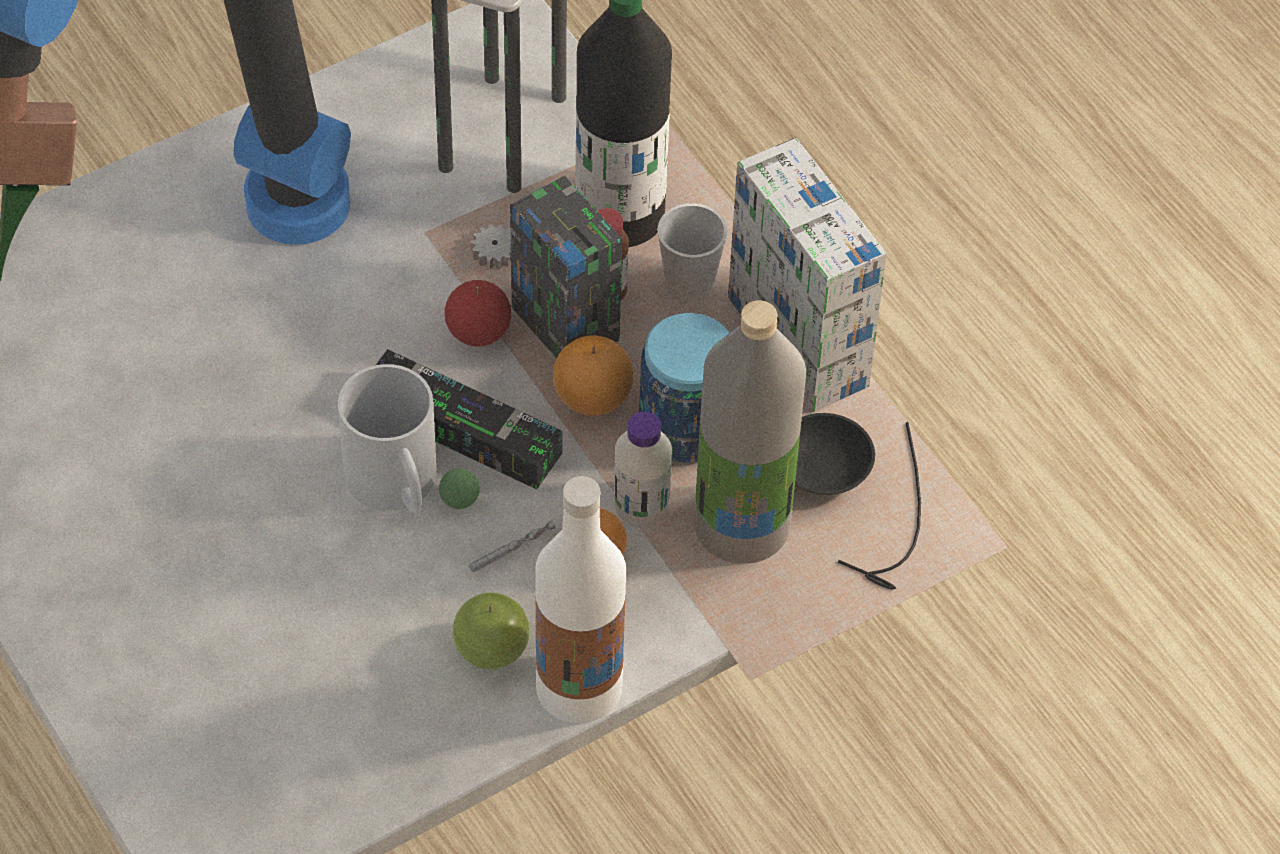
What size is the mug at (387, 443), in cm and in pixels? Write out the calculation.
Actual size ≈ 13.4 cm
Edges: (383, 364), (391, 510)
Size in the image = √((391 - 383)² + (510 - 364)²) = 146 px
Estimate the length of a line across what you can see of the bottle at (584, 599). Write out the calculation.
Actual size ≈ 7.4 cm
Edges: (535, 599), (624, 599)
Size in the image = 624 - 535 = 89 px
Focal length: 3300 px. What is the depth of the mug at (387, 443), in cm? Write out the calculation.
Depth = focal length × actual size / size in the image = 3300 × 13.4 / 146 = 302.9 cm
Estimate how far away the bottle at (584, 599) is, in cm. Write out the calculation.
Depth = focal length × actual size / size in the image = 3300 × 7.4 / 89 = 274.4 cm
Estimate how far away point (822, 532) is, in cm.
300.8
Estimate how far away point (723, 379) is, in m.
2.797
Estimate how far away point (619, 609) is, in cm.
277.1
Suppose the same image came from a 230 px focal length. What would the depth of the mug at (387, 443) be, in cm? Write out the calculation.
Depth = focal length × actual size / size in the image = 230 × 13.4 / 146 = 21.1 cm
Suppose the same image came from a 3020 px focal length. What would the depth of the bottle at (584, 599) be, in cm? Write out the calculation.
Depth = focal length × actual size / size in the image = 3020 × 7.4 / 89 = 251.1 cm
